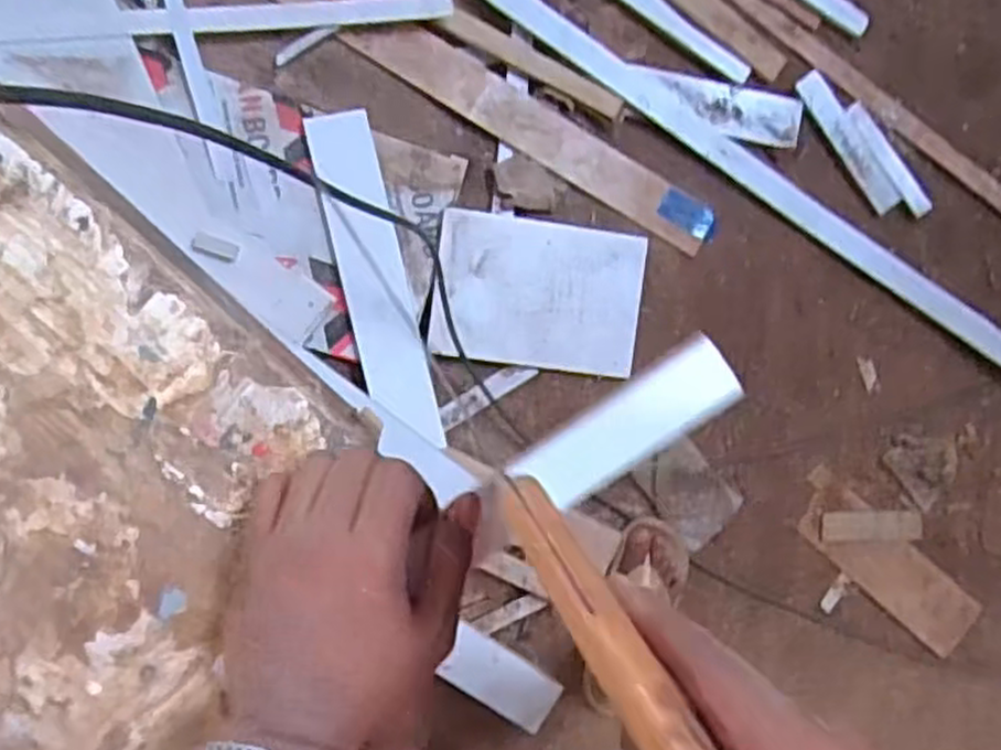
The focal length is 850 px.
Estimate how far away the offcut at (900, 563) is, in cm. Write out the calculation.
Endpoints: (809, 478), (974, 624)
True size ≈ 33.6 cm
Apparent size = sqrt((974 - 809)^2 + (624 - 478)^2) = 220 px
Depth = focal length * true size / apparent size = 850 * 33.6 / 220 = 129.8 cm
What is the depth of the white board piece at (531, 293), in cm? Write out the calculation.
Endpoints: (441, 266), (642, 295)
True size ≈ 28.4 cm
Apparent size = sqrt((642 - 441)^2 + (295 - 266)^2) = 203 px
Depth = focal length * true size / apparent size = 850 * 28.4 / 203 = 118.9 cm
